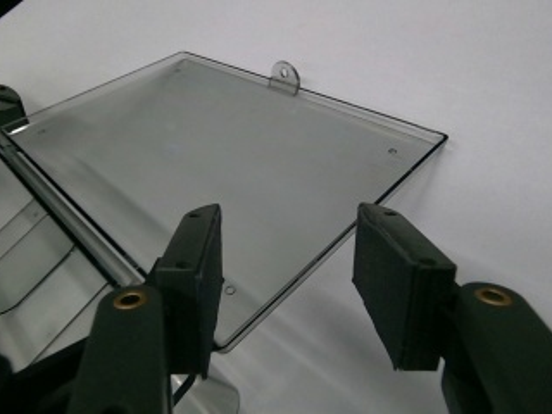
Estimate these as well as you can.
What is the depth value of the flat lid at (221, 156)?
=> 19.3 centimeters
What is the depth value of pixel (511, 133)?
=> 15.3 centimeters
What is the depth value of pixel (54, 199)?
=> 14.0 centimeters
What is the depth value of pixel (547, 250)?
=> 12.6 centimeters
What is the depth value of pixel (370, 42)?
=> 20.8 centimeters
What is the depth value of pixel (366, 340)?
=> 12.5 centimeters
